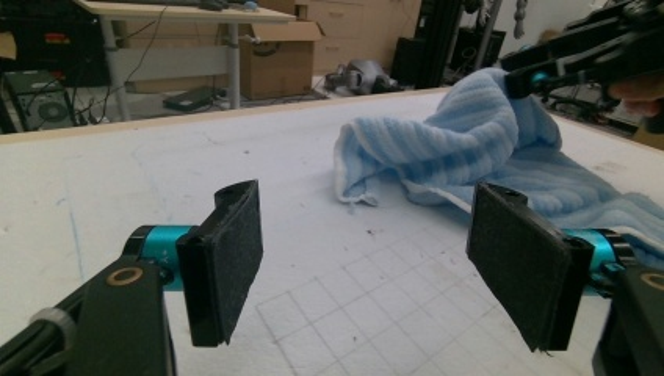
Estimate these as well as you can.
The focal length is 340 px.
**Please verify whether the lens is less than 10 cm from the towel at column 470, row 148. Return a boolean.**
False

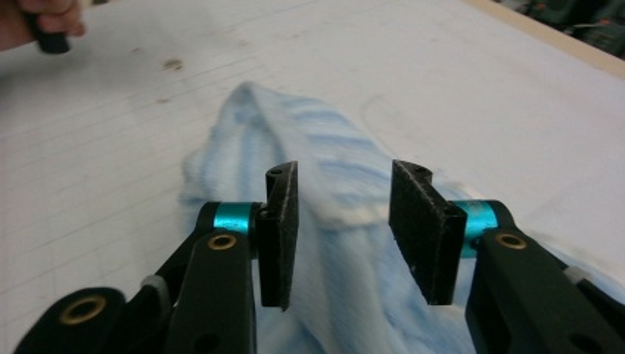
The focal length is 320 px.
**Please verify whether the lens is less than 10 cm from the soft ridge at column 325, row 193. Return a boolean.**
False

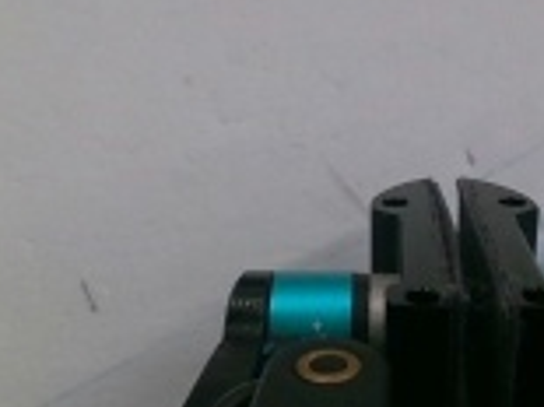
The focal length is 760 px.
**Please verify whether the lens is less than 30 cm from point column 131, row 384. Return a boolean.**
True

